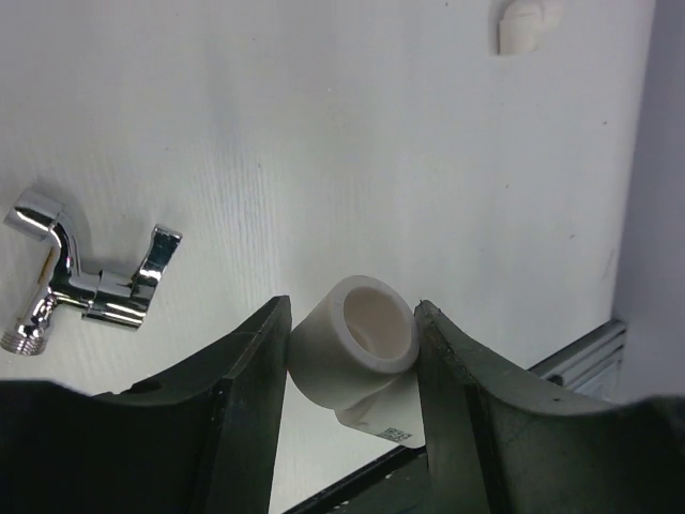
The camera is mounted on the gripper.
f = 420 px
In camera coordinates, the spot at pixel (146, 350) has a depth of 27 cm.
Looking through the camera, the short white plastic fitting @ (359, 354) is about 12 cm away.
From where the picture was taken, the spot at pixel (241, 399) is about 8 cm away.
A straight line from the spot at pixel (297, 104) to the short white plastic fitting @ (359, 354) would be 22 cm long.
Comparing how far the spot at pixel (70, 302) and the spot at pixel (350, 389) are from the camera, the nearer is the spot at pixel (350, 389).
